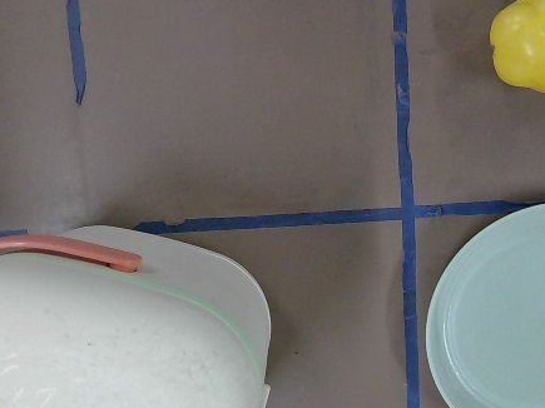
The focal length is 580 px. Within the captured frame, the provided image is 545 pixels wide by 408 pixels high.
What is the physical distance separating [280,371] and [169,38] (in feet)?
0.903

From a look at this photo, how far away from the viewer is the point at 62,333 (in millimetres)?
286

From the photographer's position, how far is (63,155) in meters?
0.462

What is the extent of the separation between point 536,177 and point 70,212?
0.363 meters

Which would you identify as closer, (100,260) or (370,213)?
(100,260)

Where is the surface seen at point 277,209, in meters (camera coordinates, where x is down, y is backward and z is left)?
(0.004, -0.452, -0.004)

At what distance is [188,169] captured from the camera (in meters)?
0.455

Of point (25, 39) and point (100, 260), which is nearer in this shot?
point (100, 260)

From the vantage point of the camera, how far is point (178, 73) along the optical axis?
1.464 ft

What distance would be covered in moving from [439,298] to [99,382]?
0.257 meters

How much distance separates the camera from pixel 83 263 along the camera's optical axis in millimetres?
319

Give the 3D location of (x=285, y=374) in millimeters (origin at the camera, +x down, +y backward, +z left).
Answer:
(140, -469, -10)

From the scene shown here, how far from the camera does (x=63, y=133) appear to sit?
0.459m

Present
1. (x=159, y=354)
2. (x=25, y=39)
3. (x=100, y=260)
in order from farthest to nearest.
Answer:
(x=25, y=39) > (x=100, y=260) > (x=159, y=354)

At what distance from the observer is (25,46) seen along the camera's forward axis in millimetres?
453

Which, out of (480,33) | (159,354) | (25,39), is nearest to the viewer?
(159,354)

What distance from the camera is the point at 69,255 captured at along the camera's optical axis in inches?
12.84

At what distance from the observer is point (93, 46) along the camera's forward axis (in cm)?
44.9

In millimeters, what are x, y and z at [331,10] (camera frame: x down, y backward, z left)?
(-143, -431, -44)

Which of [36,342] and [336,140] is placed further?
[336,140]

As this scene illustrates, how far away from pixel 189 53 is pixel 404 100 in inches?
6.51

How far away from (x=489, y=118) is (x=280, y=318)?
0.224 m

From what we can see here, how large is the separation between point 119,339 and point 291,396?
22.6cm
